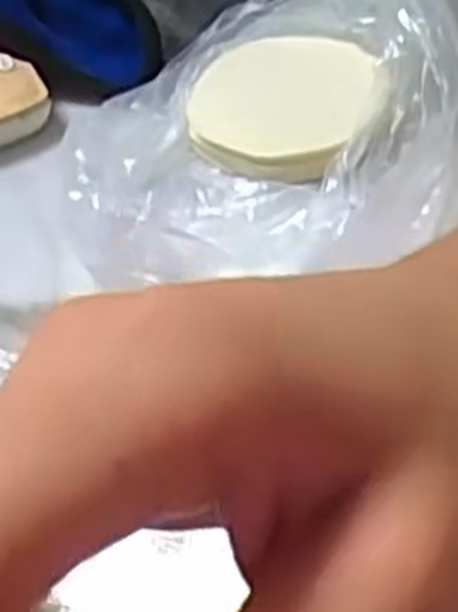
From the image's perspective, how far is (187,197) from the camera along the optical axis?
318 millimetres

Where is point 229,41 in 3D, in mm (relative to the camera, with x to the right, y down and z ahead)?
(0, -113, 422)

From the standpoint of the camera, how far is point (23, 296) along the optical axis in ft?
1.22

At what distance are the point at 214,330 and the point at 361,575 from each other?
39 millimetres

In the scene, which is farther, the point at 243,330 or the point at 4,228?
the point at 4,228

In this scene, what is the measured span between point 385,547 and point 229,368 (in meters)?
0.03

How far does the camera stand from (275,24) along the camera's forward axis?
42.5cm

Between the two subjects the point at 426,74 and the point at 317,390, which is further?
the point at 426,74

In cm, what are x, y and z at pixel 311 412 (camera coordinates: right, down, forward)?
(1.1, 1.4, 13.7)

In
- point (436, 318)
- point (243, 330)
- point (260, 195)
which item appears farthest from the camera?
point (260, 195)

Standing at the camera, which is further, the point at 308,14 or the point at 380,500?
the point at 308,14

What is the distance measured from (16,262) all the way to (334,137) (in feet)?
0.42

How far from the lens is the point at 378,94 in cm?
38.8

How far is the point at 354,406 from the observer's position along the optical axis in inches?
5.54

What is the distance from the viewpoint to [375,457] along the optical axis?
0.14 m

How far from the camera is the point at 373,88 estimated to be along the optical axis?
38.9 centimetres

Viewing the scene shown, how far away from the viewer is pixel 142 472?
0.12 meters

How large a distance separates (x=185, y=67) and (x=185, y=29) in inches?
0.96

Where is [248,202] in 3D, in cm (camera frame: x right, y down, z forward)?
(0.6, -3.3, 31.8)

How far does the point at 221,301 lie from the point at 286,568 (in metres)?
0.04

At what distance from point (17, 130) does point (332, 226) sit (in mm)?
169

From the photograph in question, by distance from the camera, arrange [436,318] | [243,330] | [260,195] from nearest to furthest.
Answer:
[243,330], [436,318], [260,195]

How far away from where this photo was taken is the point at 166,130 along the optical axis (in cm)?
40.6
